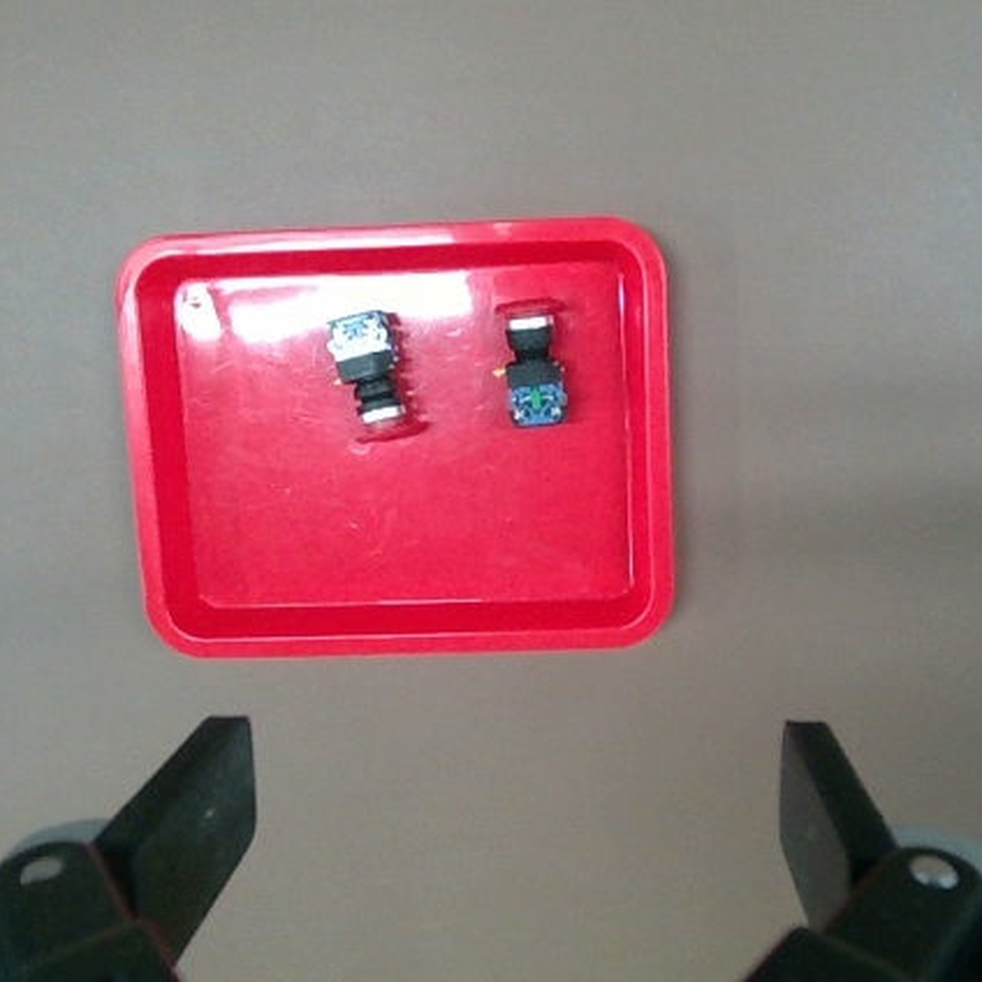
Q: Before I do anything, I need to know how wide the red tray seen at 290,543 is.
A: 33.6 cm or so.
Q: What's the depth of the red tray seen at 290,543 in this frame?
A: Close to 58.6 cm.
